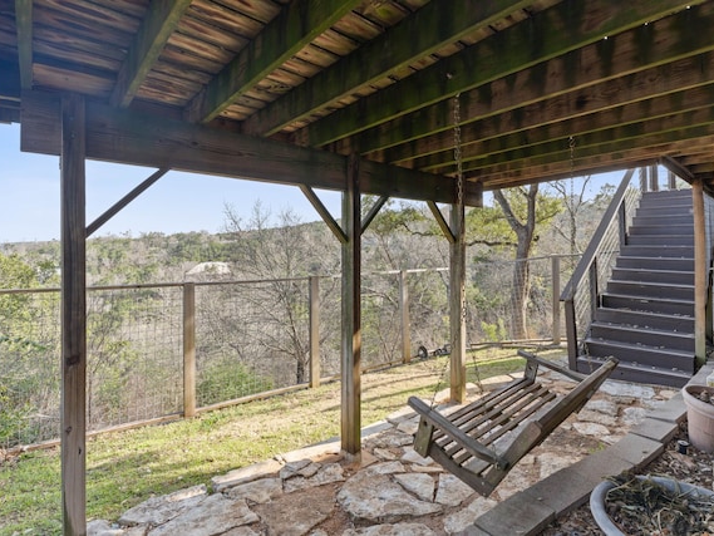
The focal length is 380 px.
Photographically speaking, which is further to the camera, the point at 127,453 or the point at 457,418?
the point at 127,453

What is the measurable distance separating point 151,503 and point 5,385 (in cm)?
192

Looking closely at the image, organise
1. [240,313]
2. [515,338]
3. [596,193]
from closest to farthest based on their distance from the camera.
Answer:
1. [240,313]
2. [515,338]
3. [596,193]

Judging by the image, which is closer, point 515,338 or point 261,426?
point 261,426

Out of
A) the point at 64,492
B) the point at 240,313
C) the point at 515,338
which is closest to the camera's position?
the point at 64,492

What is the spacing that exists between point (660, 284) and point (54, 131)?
6377 mm

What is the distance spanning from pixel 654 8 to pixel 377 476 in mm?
2851

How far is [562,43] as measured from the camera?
1475mm

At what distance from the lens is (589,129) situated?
252 cm

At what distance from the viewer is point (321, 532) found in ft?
6.99

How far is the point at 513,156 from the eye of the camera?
3.24 m

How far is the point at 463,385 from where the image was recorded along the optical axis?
13.3 feet

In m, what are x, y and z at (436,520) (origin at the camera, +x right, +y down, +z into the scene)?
(0.46, 1.46, 2.23)

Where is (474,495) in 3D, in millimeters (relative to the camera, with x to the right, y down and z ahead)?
(758, 1463, 2477)

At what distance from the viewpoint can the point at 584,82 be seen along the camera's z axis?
180 centimetres

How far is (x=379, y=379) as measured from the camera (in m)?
5.04

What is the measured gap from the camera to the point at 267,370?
18.8 ft

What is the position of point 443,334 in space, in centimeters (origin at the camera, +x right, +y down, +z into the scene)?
(171, 132, 759)

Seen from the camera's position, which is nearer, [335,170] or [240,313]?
[335,170]

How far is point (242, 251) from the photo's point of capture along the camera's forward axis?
7.60 metres

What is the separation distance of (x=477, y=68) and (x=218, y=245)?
23.0 feet

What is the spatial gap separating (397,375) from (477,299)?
348 cm

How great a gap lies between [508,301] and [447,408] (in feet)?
14.5
